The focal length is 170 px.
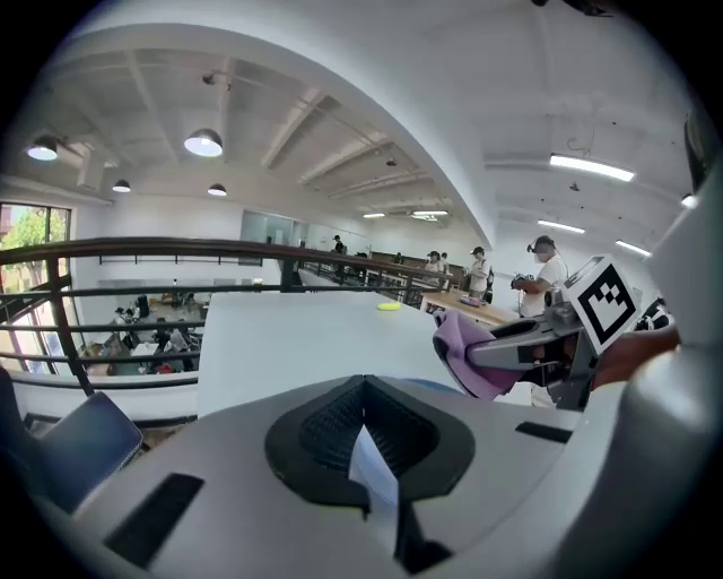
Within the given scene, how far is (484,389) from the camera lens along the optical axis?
6.39 inches

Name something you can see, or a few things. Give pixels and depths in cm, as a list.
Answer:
- cloth (455,337): 16.7 cm

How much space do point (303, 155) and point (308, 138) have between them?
920 millimetres

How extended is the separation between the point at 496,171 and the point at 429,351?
4.63 metres

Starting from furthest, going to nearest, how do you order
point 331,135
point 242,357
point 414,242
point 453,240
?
point 414,242, point 453,240, point 331,135, point 242,357

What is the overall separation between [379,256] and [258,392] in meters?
6.98

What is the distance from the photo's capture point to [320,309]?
734 mm

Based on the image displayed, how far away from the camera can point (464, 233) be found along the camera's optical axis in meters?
5.28

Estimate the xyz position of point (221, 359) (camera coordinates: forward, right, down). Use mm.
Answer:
(290, -298, 143)

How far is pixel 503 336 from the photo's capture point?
0.603 ft

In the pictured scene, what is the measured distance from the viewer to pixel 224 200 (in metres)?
4.50

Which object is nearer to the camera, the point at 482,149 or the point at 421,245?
the point at 482,149

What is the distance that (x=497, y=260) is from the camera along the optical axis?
4.68 meters

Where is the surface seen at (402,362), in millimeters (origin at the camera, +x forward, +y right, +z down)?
(440, 111, 192)

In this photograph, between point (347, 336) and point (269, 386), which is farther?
point (347, 336)

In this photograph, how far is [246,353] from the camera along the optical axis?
0.34 meters

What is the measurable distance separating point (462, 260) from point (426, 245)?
1.42 m

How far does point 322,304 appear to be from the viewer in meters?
0.80
